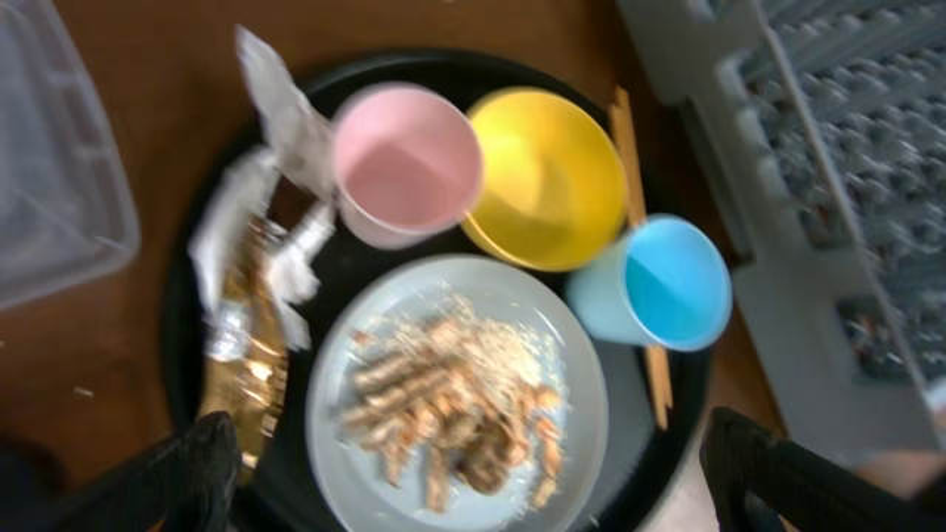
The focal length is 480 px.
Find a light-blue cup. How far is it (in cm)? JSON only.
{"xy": [648, 297], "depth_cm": 33.5}
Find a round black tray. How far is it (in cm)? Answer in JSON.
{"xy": [281, 504], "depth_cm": 26.5}
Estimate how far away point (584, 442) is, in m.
0.321
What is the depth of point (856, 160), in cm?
46.3
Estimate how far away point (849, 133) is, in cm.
46.1
